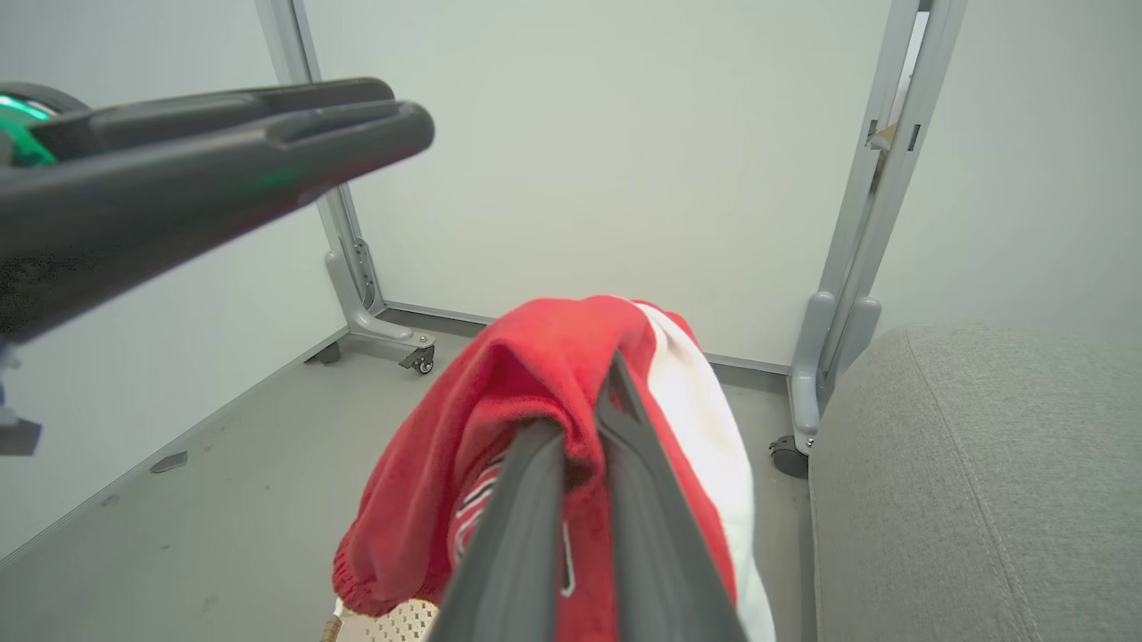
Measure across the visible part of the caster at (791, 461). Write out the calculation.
Actual size ≈ 6.8 cm
Opposite edges: (776, 440), (803, 477)
Size in pixels = √((803 - 776)² + (477 - 440)²) = 46 px
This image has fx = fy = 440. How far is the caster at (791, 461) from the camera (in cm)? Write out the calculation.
Depth = focal length × actual size / size in pixels = 440 × 6.8 / 46 = 65.0 cm
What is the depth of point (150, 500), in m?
0.69
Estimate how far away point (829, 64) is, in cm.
58.1
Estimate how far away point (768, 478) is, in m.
0.68
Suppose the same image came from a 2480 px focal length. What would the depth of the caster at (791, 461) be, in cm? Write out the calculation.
Depth = focal length × actual size / size in pixels = 2480 × 6.8 / 46 = 366.6 cm
